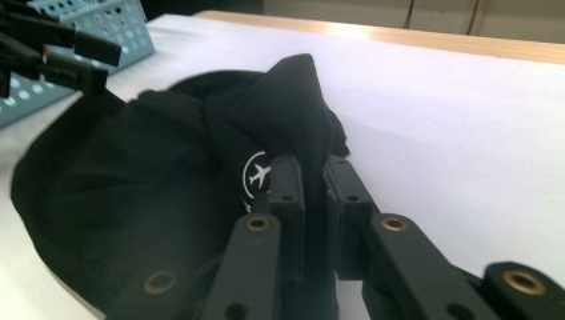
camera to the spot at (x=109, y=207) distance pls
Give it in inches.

~6.7 in.

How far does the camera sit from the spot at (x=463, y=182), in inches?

~7.4 in.

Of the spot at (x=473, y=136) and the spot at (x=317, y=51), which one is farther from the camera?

The spot at (x=317, y=51).

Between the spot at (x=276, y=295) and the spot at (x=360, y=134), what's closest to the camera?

The spot at (x=276, y=295).

